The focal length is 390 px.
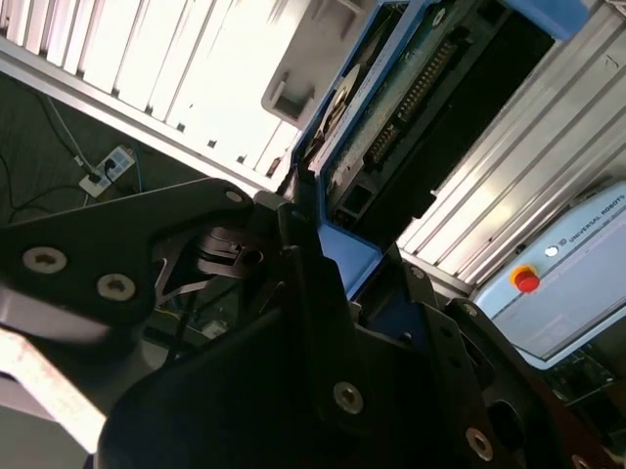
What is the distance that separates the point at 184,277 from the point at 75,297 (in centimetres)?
4.0

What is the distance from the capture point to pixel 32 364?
0.062 metres

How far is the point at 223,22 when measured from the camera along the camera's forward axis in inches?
15.92

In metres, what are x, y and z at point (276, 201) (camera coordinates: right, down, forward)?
(-0.011, -0.010, 0.123)

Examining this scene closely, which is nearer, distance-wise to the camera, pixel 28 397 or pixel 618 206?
pixel 28 397

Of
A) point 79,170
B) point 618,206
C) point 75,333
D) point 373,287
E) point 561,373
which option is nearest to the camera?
point 75,333

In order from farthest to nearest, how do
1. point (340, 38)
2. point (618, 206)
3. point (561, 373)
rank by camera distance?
point (561, 373) → point (618, 206) → point (340, 38)

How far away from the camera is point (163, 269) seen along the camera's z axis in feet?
0.296

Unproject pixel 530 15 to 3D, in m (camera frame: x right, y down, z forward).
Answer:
(0.050, -0.050, 0.088)

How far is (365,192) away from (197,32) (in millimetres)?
379

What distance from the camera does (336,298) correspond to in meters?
0.085

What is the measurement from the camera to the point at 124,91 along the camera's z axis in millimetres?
441

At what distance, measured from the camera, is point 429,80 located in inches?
4.08

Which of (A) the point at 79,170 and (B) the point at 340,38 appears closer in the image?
(B) the point at 340,38

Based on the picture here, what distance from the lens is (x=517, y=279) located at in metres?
0.526

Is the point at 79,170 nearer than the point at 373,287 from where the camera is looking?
No

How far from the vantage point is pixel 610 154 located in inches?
19.07

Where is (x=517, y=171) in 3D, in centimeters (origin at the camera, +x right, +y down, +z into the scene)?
(26.6, -7.9, 49.6)

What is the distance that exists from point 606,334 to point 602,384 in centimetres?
29.4

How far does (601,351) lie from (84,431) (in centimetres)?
234.2

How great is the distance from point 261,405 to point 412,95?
87 mm

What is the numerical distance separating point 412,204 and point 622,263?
0.586 m

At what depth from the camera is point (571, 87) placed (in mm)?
440
